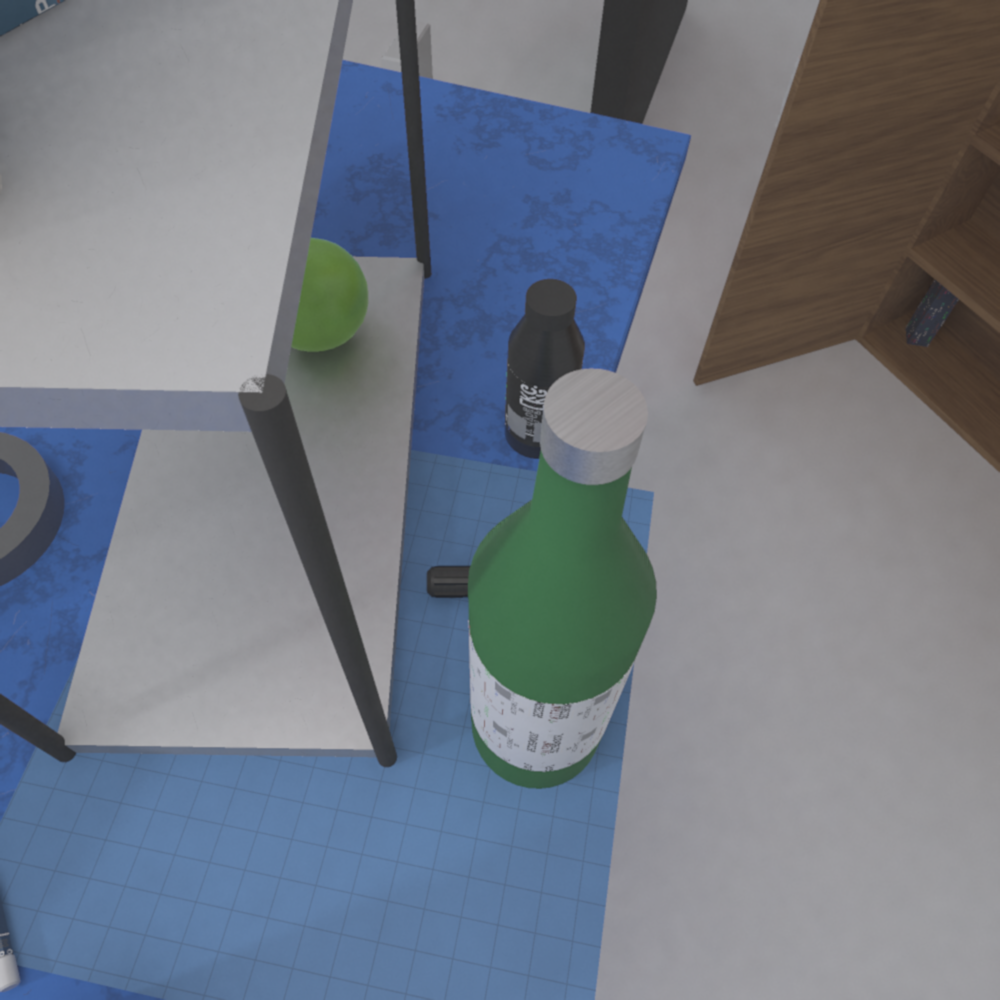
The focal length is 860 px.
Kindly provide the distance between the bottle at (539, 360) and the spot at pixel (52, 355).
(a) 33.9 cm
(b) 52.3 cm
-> a
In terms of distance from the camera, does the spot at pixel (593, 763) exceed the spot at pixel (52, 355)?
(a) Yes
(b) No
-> a
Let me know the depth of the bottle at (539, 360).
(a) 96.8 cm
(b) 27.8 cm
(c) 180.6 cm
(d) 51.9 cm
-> d
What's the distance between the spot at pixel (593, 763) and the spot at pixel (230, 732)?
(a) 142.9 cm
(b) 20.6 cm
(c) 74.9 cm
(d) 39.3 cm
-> b
